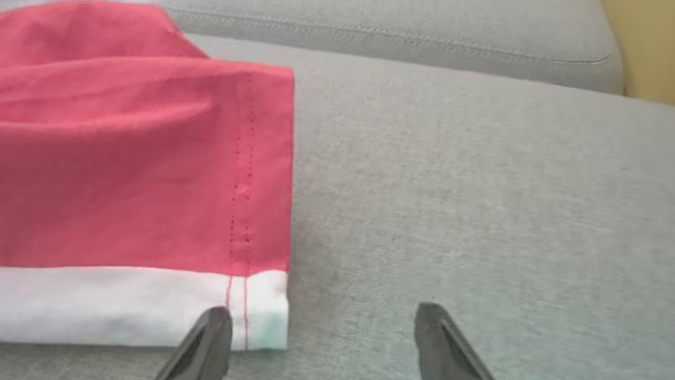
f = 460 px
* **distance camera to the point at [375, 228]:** 18 cm
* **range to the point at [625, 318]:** 15 cm
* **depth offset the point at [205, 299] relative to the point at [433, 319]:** 3 cm
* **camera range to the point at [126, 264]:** 14 cm
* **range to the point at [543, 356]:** 13 cm
